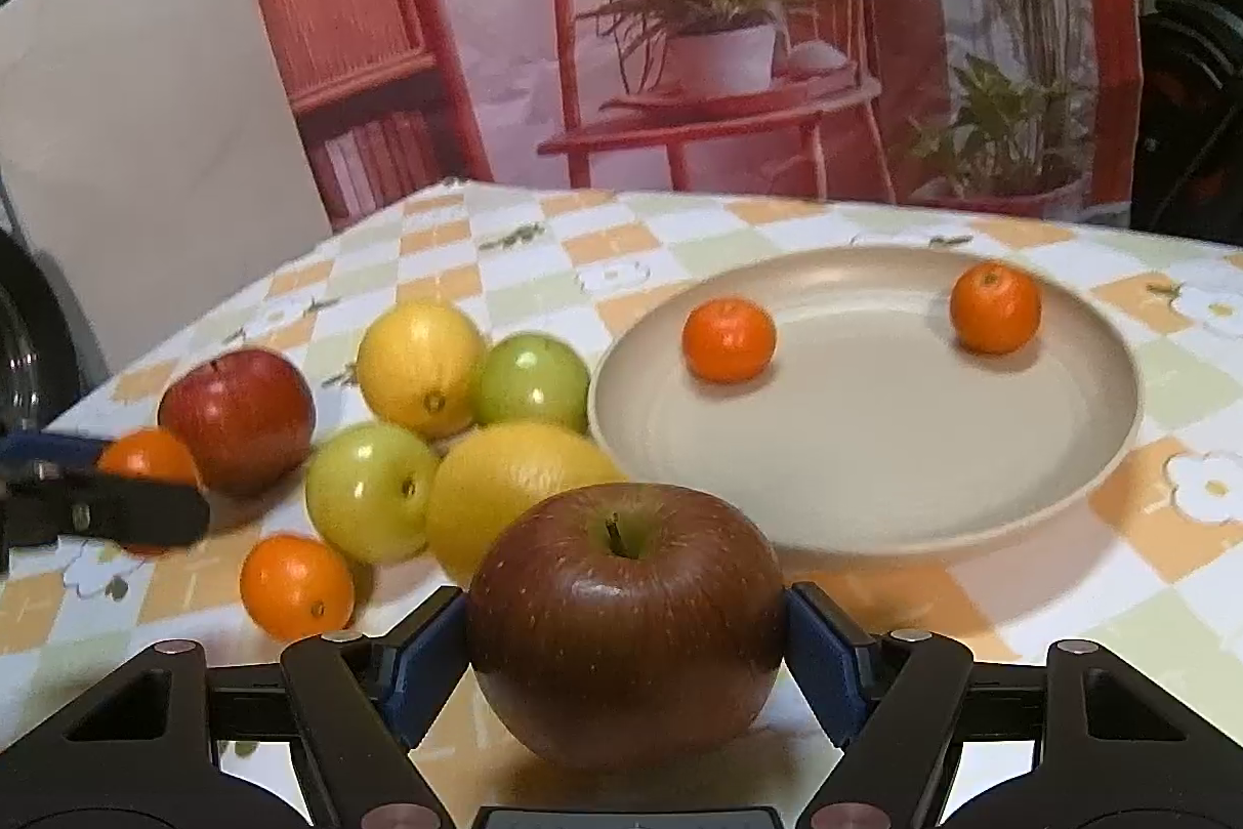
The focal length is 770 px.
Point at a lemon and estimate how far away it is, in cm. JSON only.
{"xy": [419, 354], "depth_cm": 28.6}
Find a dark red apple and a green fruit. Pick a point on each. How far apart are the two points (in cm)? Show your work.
Dark red apple: pixel (243, 413), depth: about 28.1 cm
Green fruit: pixel (534, 376), depth: about 27.0 cm
Offset across the image: about 12.2 cm
Depth offset = 28.1 - 27.0 = 1.1 cm
Total distance = sqrt(offset across the image^2 + depth offset^2) = sqrt(12.2^2 + 1.1^2) = 12.2 cm
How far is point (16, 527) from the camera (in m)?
0.124
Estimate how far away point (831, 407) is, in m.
0.276
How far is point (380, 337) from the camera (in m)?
0.296
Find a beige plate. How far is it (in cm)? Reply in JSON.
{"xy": [875, 437], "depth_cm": 25.8}
